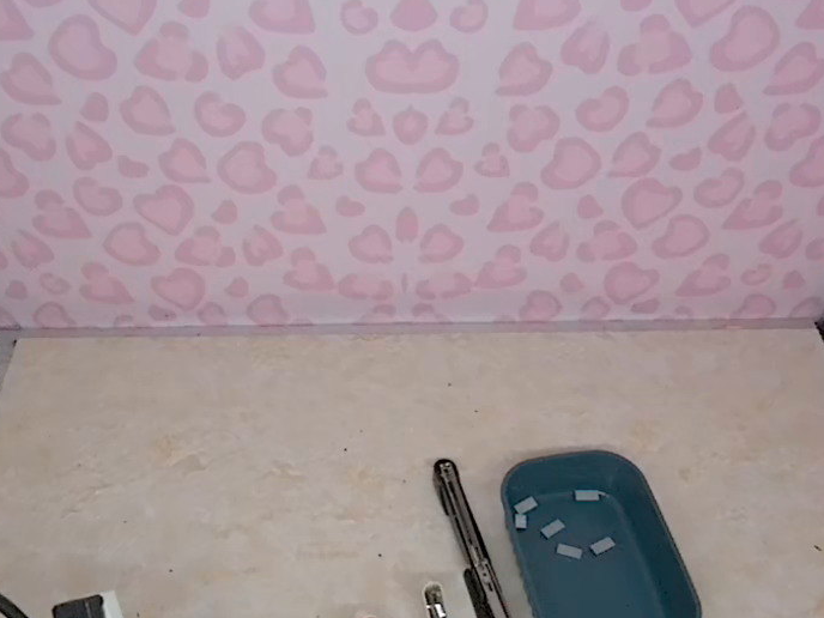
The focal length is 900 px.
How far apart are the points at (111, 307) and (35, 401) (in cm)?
16.8
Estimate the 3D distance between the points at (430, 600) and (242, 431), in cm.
34.6
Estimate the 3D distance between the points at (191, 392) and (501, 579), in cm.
47.2
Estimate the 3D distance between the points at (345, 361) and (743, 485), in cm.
52.1
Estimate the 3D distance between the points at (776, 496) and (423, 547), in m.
0.427
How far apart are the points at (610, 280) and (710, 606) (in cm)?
46.5
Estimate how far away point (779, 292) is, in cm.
123.2
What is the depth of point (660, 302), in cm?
123.9
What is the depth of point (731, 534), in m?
1.030
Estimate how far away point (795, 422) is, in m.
1.133
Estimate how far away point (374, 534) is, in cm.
102.5
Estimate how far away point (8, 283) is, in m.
1.209
